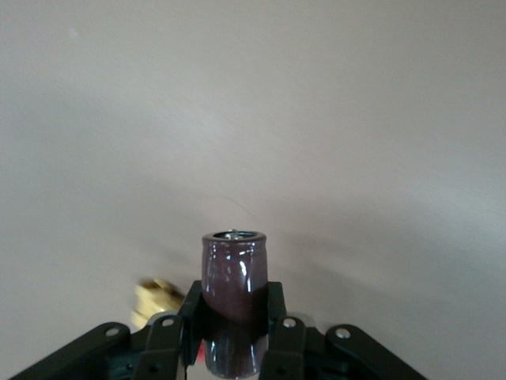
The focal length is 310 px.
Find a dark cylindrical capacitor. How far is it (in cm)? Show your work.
Pixel: (234, 255)
Endpoints: (207, 304), (267, 303)
Apparent size = sqrt((267 - 207)**2 + (304 - 303)**2) = 60 px
Real size ~ 2.7 cm
Depth = focal length * real size / apparent size = 310 * 2.7 / 60 = 13.9 cm
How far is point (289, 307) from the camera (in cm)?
25.7
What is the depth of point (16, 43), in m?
0.27
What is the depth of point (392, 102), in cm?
23.6
